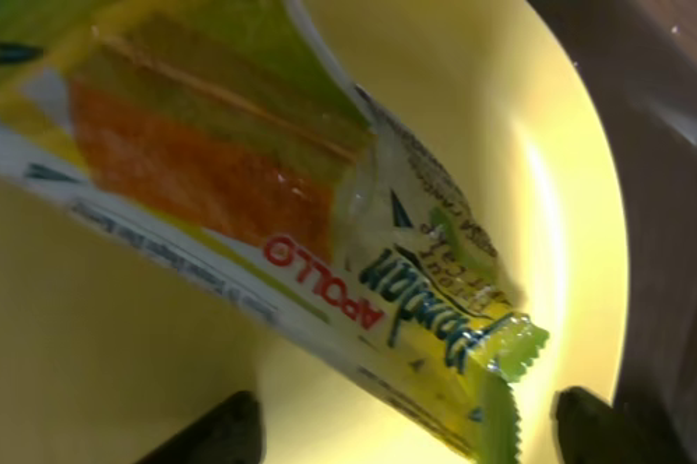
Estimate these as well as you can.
Input: Lateral offset direction of the yellow plate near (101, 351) relative to the TCP: left or right?
Output: Left.
Input: can u tell if the snack wrapper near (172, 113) is left or right of gripper
Output: Left.
Input: As viewed from the wrist camera, by how much is the yellow plate above or below the gripper's line?
Output: Up by 0.020 meters.
